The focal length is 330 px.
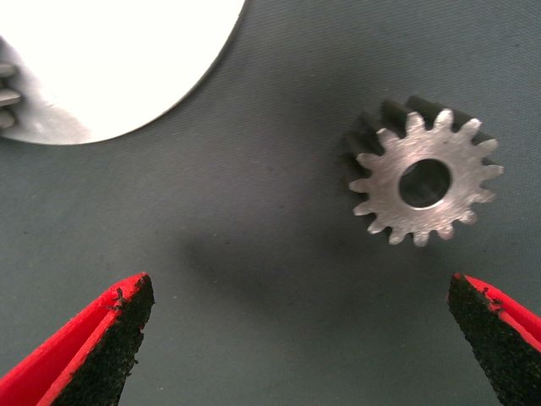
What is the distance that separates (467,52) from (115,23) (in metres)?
0.11

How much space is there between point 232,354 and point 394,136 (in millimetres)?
127

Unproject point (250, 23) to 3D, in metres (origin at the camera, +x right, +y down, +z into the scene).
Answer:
(-0.007, -0.056, 0.097)

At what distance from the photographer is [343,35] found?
0.10m

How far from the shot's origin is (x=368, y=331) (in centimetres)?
15.0

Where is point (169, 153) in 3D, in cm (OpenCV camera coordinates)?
(-3.7, -2.0, 11.6)

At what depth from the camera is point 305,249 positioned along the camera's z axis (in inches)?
5.20

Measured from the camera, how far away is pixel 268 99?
0.11 meters

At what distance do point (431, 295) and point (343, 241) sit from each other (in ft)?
0.16

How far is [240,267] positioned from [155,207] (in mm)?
42

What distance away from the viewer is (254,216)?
0.13m

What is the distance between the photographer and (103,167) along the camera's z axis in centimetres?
11.8

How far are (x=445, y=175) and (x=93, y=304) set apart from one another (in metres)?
0.10

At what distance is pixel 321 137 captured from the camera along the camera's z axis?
11.2cm

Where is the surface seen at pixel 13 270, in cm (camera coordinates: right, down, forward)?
(-11.3, 2.7, 14.0)

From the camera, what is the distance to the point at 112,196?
124 mm

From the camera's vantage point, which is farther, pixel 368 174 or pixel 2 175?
pixel 2 175

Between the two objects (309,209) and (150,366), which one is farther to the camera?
(150,366)

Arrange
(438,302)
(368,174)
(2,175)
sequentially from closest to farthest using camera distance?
(368,174), (2,175), (438,302)

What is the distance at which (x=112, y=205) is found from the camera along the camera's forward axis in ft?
0.41

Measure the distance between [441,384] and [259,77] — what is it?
0.17 meters

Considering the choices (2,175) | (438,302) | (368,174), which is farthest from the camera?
(438,302)

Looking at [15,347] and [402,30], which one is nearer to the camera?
[402,30]
